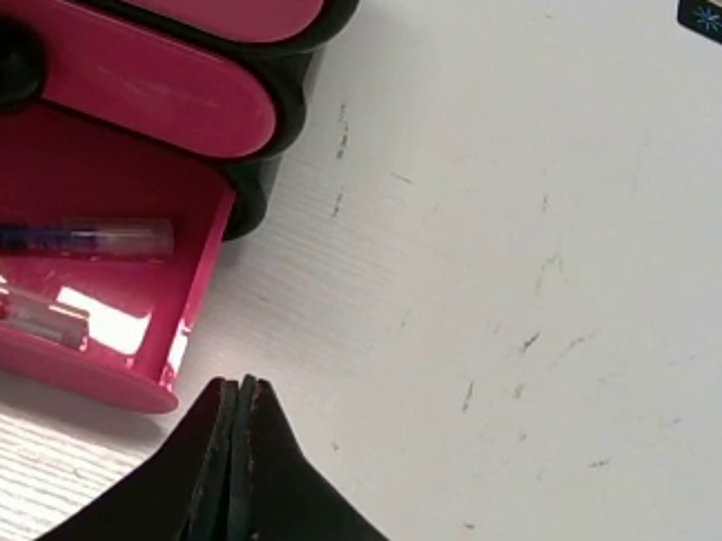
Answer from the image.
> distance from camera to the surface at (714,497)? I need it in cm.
about 39.7 centimetres
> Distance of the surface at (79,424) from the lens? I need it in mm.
about 318 millimetres
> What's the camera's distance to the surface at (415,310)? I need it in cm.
about 39.1 centimetres
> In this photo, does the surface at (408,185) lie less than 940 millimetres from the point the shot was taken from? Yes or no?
yes
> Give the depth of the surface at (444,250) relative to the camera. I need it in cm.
about 41.2 centimetres
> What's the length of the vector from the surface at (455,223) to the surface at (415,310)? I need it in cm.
about 5.4 centimetres
